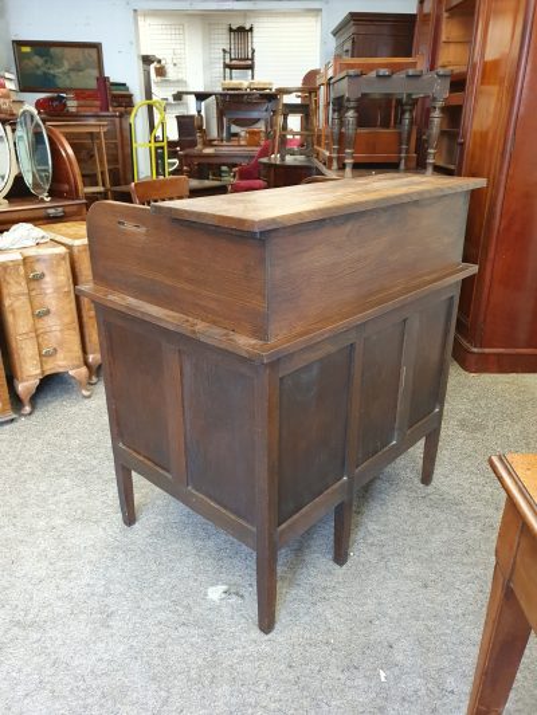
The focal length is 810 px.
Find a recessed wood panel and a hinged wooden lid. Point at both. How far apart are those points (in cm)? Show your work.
Recessed wood panel: pixel (312, 431), depth ≈ 230.9 cm
Hinged wooden lid: pixel (310, 200), depth ≈ 217.3 cm
Difference in the image plane ≈ 63.1 cm
Depth difference = 230.9 - 217.3 = 13.6 cm
Straight-line distance = √(difference in the image plane² + depth difference²) = √(63.1² + 13.6²) = 64.5 cm
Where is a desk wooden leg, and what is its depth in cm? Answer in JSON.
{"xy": [267, 491], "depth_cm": 218.7}
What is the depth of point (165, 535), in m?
2.83
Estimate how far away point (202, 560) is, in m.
2.71
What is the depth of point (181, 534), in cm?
284.0
